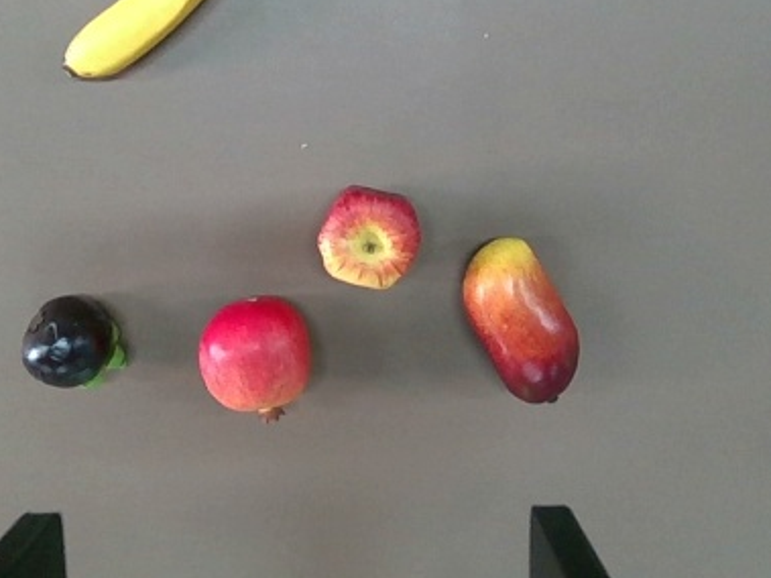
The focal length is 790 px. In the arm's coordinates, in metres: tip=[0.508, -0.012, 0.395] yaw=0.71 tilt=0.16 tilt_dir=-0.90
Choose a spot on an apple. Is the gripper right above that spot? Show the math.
Apple: pixel (371, 235)
Where the gripper would land: (340, 177)
Offset right in the picture ≈ 0.020 m
Offset up in the picture ≈ -0.027 m
Picture right, in the arm's axes = (cos(yaw), sin(yaw)) = (cos(0.71), sin(0.71)) = (0.758, 0.652)
Picture up, in the arm's axes = (-sin(yaw), cos(yaw)) = (-0.652, 0.758)
Move = offset right · picture right + offset up · picture up = 0.020 · (0.758, 0.652) + (-0.027) · (-0.652, 0.758) = (0.033, -0.007) m
Goal = tip + move = (0.508, -0.012) + (0.033, -0.007) = (0.541, -0.019) m
Distance to move = √(0.033² + (-0.007)²) = 0.034 m
Lined up (within 0.02 m)? 0.034 ≥ 0.02, so no
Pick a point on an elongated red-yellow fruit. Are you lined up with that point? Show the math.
Elongated red-yellow fruit: pixel (523, 326)
Where the gripper would land: (340, 177)
Offset right in the picture ≈ 0.120 m
Offset up in the picture ≈ -0.093 m
Picture right, in the arm's axes = (cos(yaw), sin(yaw)) = (cos(0.71), sin(0.71)) = (0.758, 0.652)
Picture up, in the arm's axes = (-sin(yaw), cos(yaw)) = (-0.652, 0.758)
Move = offset right · picture right + offset up · picture up = 0.120 · (0.758, 0.652) + (-0.093) · (-0.652, 0.758) = (0.152, 0.008) m
Goal = tip + move = (0.508, -0.012) + (0.152, 0.008) = (0.660, -0.004) m
Distance to move = √(0.152² + 0.008²) = 0.152 m
Lined up (within 0.02 m)? 0.152 ≥ 0.02, so no
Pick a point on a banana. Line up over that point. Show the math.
Banana: pixel (157, 5)
Where the gripper would land: (340, 177)
Offset right in the picture ≈ -0.111 m
Offset up in the picture ≈ 0.118 m
Picture right, in the arm's axes = (cos(yaw), sin(yaw)) = (cos(0.71), sin(0.71)) = (0.758, 0.652)
Picture up, in the arm's axes = (-sin(yaw), cos(yaw)) = (-0.652, 0.758)
Move = offset right · picture right + offset up · picture up = -0.111 · (0.758, 0.652) + 0.118 · (-0.652, 0.758) = (-0.161, 0.017) m
Goal = tip + move = (0.508, -0.012) + (-0.161, 0.017) = (0.347, 0.005) m
Distance to move = √((-0.161)² + 0.017²) = 0.162 m
Lined up before the move (within 0.02 m)? 0.162 ≥ 0.02, so no
